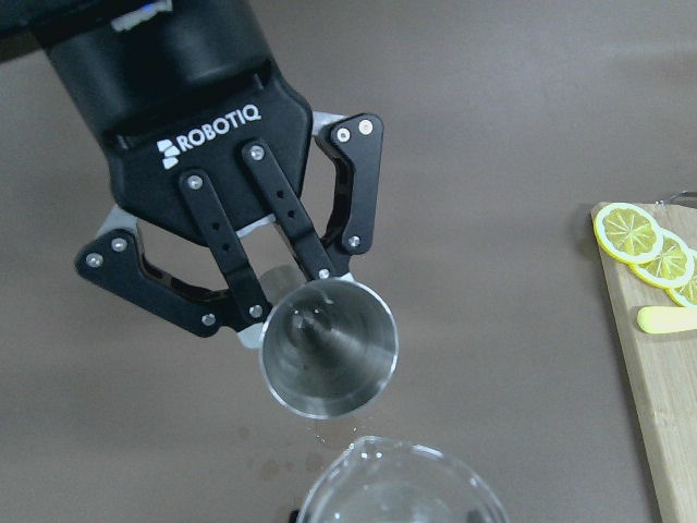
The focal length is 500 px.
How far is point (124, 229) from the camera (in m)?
0.194
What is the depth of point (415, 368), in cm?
38.2
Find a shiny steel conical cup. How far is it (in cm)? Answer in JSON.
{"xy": [330, 345], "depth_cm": 20.4}
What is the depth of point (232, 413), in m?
0.352
